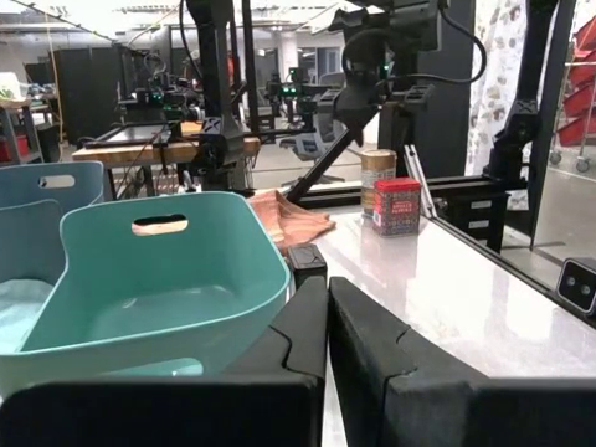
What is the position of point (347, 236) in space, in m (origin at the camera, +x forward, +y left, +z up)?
(0.635, -0.077, -0.021)

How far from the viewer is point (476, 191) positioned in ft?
2.67

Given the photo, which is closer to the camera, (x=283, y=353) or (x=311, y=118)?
(x=283, y=353)

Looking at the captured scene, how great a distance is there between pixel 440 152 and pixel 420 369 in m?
3.26

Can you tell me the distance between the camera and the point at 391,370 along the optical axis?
0.197ft

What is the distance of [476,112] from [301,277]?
9.989 feet

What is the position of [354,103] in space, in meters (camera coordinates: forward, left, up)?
(0.599, -0.084, 0.178)

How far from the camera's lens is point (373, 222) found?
65.9 centimetres

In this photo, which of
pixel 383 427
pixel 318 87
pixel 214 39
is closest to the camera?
pixel 383 427

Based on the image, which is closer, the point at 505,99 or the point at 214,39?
the point at 214,39

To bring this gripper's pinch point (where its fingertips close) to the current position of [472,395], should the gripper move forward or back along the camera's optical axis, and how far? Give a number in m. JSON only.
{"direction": "back", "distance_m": 0.071}

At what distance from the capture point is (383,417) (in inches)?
2.45

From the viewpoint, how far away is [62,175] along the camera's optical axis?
0.63 meters

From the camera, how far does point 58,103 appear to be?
5.24 m

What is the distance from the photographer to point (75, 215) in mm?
410

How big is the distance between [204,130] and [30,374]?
0.55 metres

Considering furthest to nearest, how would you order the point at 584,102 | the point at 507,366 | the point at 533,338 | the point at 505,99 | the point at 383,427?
the point at 584,102 > the point at 505,99 > the point at 533,338 > the point at 507,366 > the point at 383,427

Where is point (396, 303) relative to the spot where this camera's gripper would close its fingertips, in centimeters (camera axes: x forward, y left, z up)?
(33.3, -10.0, -6.8)

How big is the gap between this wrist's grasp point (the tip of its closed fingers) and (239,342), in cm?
13.7

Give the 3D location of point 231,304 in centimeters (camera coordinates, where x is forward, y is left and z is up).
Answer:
(43.9, 7.3, -8.9)

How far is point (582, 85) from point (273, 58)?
299.9 cm

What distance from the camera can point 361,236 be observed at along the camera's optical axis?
633 mm

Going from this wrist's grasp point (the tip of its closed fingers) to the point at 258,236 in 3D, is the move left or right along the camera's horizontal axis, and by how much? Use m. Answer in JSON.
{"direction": "left", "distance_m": 0.045}

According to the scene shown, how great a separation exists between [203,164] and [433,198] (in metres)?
0.45

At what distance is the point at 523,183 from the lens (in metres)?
0.82

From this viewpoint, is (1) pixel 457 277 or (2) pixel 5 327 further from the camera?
(1) pixel 457 277

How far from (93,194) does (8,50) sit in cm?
555.5
